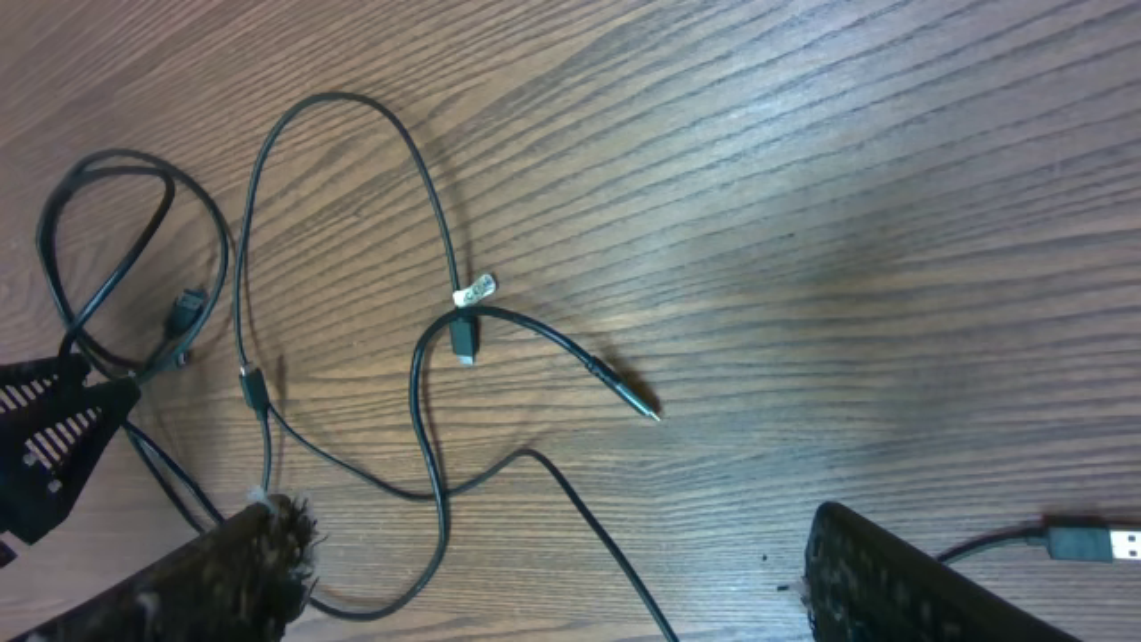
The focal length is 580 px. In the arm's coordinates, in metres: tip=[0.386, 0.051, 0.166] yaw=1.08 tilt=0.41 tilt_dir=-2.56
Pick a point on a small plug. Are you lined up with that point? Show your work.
Small plug: at (596, 366)
Where the gripper would land: (708, 311)
Offset right in the picture: about -0.050 m
Offset up in the picture: about -0.030 m
Picture right, in the arm's axes = (cos(yaw), sin(yaw)) = (cos(1.08), sin(1.08)) = (0.471, 0.882)
Picture up, in the arm's axes = (-sin(yaw), cos(yaw)) = (-0.882, 0.471)
Move = offset right * picture right + offset up * picture up = -0.050 * (0.471, 0.882) + (-0.030) * (-0.882, 0.471) = (0.003, -0.058) m
New position = tip + move = (0.386, 0.051) + (0.003, -0.058) = (0.389, -0.007) m
Distance to move = sqrt(0.003^2 + (-0.058)^2) = 0.058 m
Lined up (within 0.02 m)? 0.058 >= 0.02, so no
